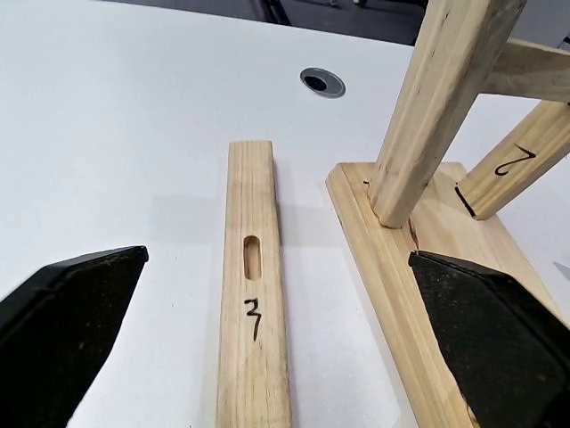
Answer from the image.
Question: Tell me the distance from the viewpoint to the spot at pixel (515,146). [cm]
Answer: 19.5 centimeters

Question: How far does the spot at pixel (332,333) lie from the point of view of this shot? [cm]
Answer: 17.5 centimeters

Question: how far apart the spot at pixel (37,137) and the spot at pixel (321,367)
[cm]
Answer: 25.7 centimeters

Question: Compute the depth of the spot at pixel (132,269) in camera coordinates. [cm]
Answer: 8.8 centimeters

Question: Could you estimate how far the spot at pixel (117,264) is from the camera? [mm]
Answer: 81 millimeters

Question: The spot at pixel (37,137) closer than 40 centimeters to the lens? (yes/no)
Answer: yes

